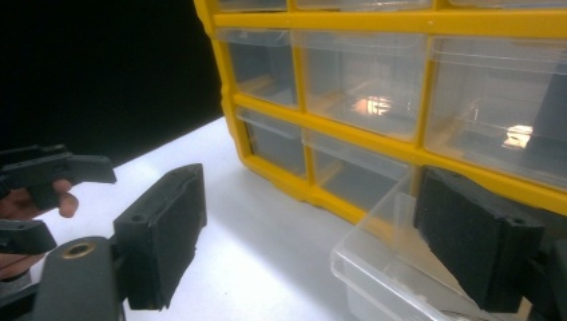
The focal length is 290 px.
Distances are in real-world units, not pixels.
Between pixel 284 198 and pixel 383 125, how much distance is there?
0.17 meters

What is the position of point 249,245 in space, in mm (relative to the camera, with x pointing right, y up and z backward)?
(-37, -94, -320)

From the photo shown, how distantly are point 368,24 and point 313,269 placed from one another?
0.22 metres

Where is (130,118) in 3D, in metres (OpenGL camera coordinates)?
(-0.262, 0.072, -0.496)

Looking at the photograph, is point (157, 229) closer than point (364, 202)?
Yes

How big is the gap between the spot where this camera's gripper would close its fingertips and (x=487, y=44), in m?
0.13

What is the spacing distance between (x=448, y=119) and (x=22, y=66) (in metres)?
0.51

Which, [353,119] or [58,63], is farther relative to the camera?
[58,63]

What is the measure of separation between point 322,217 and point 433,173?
0.826ft

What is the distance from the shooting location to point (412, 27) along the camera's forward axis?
0.18m

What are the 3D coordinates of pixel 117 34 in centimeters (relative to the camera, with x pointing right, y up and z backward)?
(-25.3, 19.3, -44.0)

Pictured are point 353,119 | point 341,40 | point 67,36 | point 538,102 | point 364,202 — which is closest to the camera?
point 538,102

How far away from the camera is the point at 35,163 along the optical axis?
24.4 centimetres

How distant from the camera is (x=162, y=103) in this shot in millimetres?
521

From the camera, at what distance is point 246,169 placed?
1.440ft

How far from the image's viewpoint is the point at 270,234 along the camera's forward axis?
1.073 ft

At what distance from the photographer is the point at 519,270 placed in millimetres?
67

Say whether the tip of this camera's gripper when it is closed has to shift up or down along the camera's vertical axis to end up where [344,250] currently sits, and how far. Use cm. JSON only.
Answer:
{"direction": "down", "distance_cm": 4.8}

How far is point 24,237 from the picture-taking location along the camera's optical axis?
0.18m

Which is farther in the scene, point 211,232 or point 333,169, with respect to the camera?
point 211,232

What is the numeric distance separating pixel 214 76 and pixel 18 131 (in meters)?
0.31

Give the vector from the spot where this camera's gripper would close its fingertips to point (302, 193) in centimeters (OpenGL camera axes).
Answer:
(1.5, -3.3, -23.5)

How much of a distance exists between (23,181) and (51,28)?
26.6cm

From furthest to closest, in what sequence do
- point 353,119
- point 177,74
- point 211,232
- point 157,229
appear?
1. point 177,74
2. point 211,232
3. point 353,119
4. point 157,229

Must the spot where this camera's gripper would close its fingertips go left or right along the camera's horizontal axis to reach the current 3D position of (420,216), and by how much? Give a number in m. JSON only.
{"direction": "right", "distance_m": 0.040}

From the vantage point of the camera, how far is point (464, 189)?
0.08 meters

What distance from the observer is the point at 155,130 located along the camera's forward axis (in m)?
0.53
